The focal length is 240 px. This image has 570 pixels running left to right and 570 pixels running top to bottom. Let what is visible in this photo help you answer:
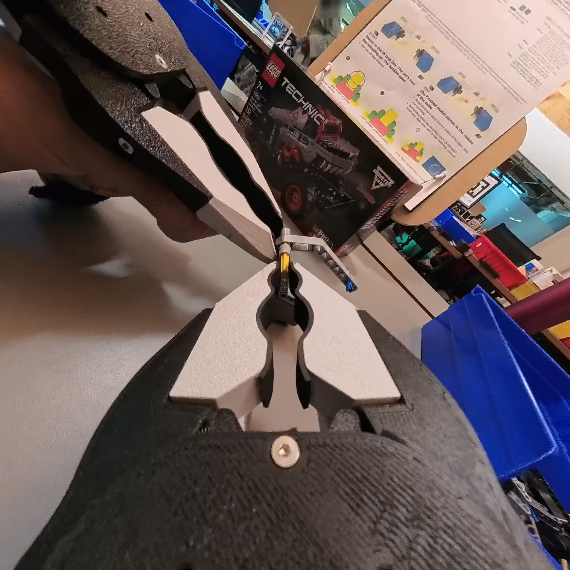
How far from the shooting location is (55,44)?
0.252 feet

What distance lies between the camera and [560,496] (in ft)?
0.890

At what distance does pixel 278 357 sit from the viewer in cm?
19.3

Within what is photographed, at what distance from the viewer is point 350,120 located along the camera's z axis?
28.1 cm

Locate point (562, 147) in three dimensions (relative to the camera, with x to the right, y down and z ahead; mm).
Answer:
(5792, -2869, 4998)

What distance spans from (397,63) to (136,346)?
1.784 feet

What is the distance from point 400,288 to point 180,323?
1.386 feet

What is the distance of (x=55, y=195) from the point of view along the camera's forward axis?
154 millimetres

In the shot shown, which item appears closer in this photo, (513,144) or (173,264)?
(173,264)

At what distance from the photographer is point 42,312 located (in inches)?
4.80

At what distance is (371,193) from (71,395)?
31.0cm

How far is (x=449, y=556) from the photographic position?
0.038 m

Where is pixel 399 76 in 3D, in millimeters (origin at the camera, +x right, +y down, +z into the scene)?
(187, -342, 392)

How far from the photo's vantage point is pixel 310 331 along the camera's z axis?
0.084 metres

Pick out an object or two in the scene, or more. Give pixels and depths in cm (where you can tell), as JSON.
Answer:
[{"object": "instruction sheet", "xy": [432, 77], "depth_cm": 38.3}, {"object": "yellow axle", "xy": [284, 262]}, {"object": "black connector", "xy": [285, 288]}]

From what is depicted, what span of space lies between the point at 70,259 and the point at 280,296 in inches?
5.17

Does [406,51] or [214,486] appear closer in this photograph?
[214,486]

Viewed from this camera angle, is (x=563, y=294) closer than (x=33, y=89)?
No
